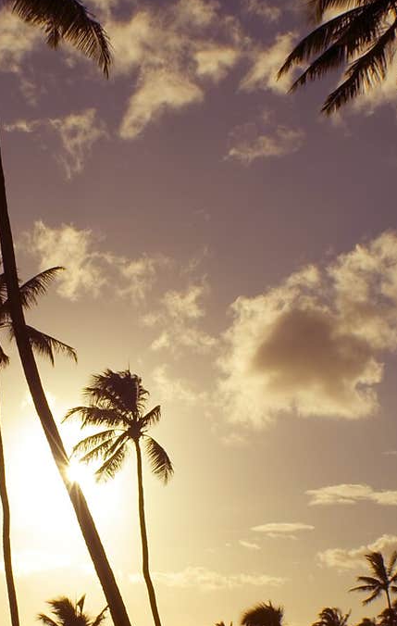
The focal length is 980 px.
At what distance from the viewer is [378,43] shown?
86.9 ft

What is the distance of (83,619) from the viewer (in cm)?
5854

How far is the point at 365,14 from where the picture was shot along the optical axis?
2615cm

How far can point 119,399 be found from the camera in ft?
143

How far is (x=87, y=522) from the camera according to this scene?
2026 centimetres

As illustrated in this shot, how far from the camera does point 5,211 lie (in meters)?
22.6

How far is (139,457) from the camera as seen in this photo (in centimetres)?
4368

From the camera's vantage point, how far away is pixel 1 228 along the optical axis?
22.4 meters

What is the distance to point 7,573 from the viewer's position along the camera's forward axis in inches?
1406
